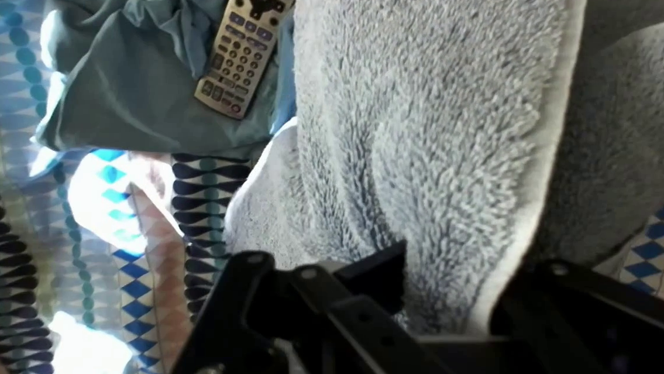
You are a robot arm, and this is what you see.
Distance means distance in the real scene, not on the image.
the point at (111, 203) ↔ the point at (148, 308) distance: 5.8 inches.
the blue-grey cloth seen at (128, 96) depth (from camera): 16.2 inches.
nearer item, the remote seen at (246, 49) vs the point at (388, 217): The point at (388, 217).
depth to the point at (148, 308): 22.2 inches.
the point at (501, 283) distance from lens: 4.1 inches.
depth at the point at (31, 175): 19.8 inches.
